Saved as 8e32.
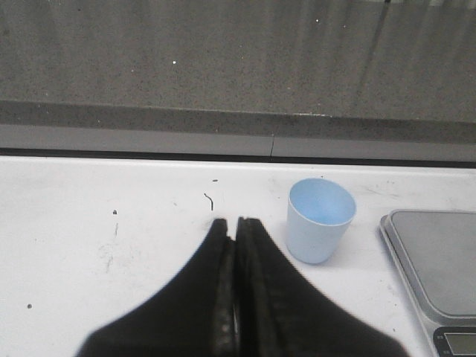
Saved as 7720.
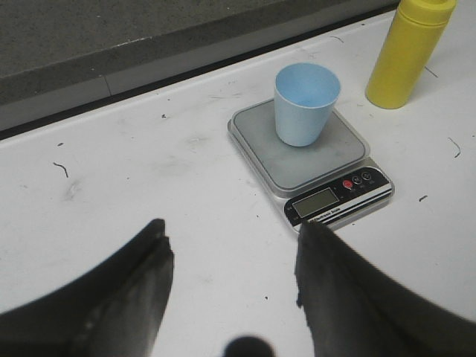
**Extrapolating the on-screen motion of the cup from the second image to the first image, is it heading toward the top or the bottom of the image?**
the bottom

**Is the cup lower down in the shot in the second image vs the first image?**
no

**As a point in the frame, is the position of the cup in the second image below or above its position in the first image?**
above

